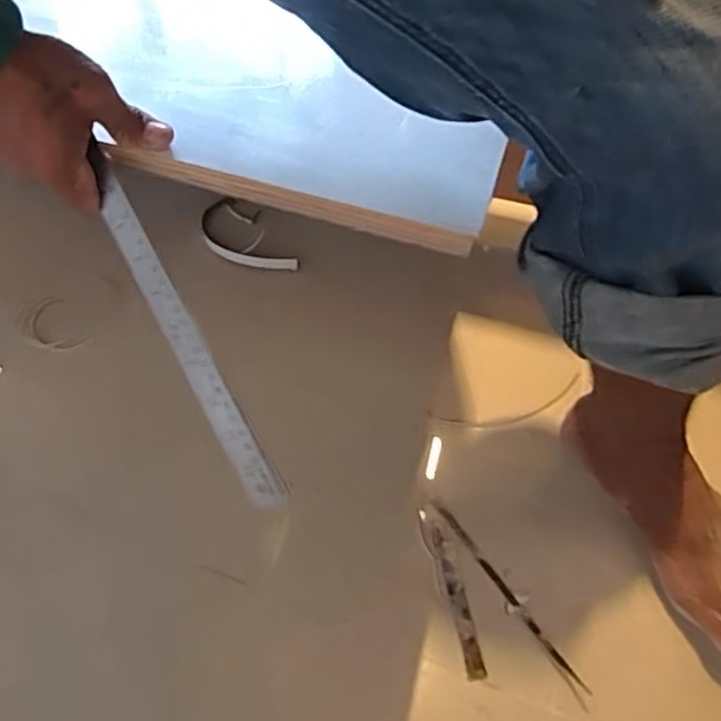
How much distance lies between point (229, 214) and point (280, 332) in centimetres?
16.5

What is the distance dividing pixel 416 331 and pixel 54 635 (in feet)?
1.939

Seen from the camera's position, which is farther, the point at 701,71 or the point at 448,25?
the point at 448,25

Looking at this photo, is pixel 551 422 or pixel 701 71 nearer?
pixel 701 71

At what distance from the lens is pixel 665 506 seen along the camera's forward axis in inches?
24.84

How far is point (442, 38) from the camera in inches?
12.47

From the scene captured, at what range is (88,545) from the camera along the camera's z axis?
948mm

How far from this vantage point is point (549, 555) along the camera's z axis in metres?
0.668

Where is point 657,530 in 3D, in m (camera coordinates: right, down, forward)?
(0.229, 0.126, 0.638)

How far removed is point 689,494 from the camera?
2.098ft

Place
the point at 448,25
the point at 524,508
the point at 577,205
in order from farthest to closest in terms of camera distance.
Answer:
1. the point at 524,508
2. the point at 577,205
3. the point at 448,25

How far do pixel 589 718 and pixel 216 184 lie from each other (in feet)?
1.591

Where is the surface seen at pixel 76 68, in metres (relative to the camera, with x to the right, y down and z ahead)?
(-0.169, -0.175, 0.369)

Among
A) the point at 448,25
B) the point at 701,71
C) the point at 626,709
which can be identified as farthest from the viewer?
the point at 626,709

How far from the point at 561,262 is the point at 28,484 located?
0.794 m

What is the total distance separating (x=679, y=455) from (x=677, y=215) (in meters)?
0.345

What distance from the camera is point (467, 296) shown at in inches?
31.69

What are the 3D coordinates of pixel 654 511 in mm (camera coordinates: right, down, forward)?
(228, 111, 639)

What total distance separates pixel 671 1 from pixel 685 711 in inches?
21.21

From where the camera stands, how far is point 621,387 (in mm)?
612

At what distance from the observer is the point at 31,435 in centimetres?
95.4

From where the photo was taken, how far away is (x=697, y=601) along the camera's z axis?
0.629 metres
